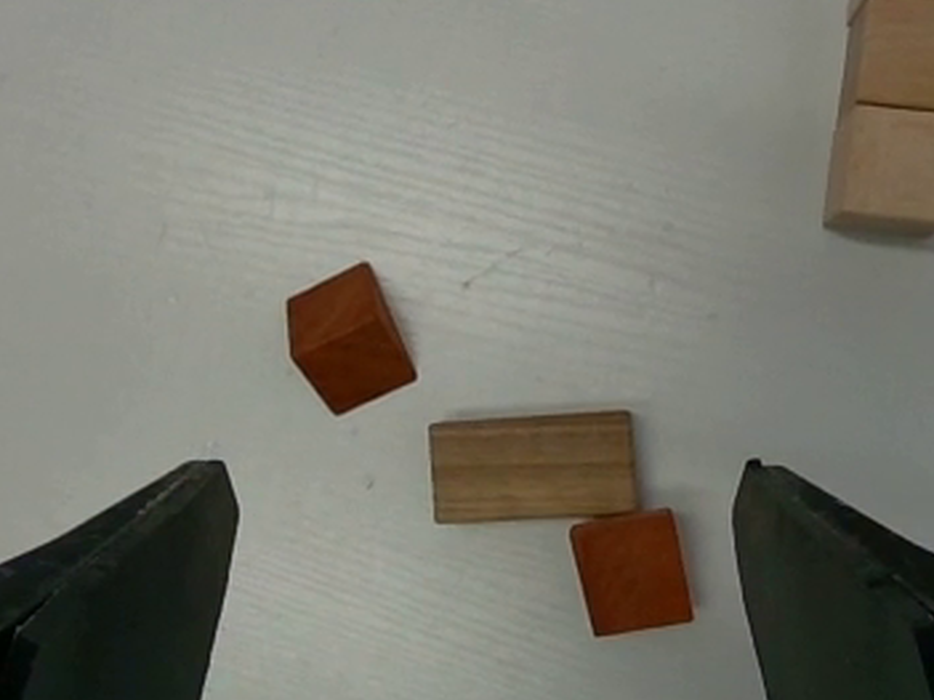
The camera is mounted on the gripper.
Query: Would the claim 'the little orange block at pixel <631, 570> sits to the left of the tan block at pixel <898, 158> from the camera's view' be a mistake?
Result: no
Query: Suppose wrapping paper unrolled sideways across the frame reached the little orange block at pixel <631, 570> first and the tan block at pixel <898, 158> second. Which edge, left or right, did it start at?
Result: left
